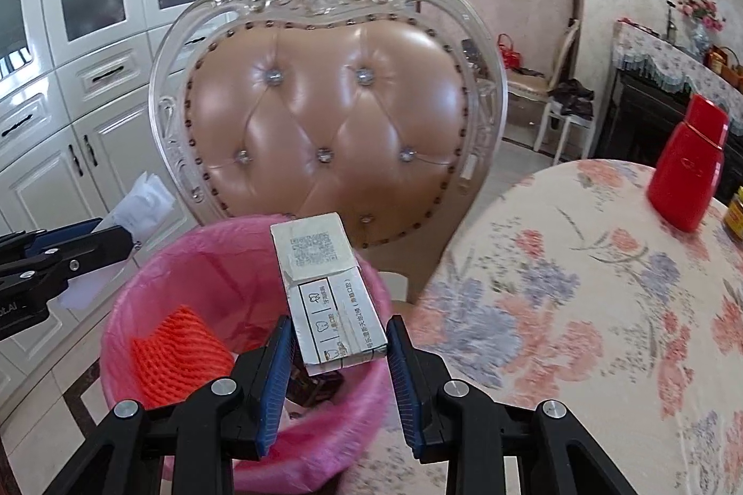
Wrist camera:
- the small printed carton box at (327, 288) to the wrapper at (145, 208) straight line: 111 millimetres
- width of the small printed carton box: 30 millimetres
- farther one between the small printed carton box and the wrapper: the wrapper
